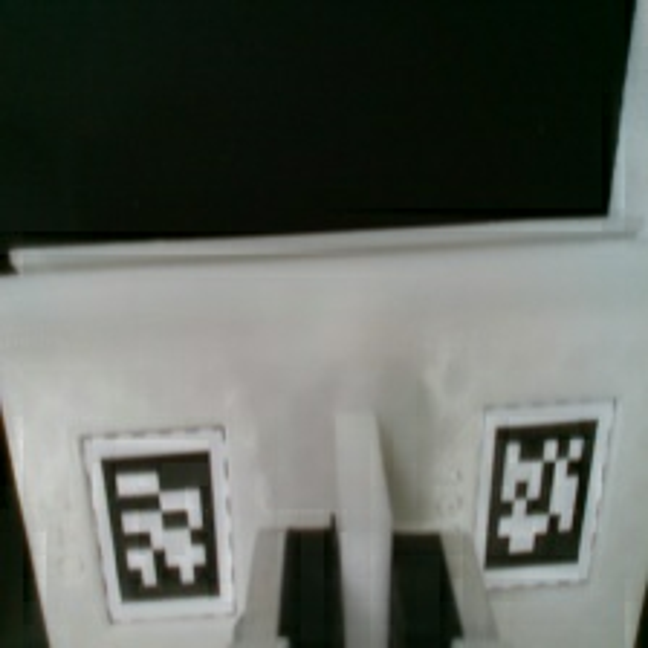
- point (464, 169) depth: 11.2 centimeters
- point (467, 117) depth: 10.9 centimeters
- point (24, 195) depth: 10.7 centimeters
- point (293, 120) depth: 10.7 centimeters
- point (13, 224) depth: 10.8 centimeters
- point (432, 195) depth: 11.3 centimeters
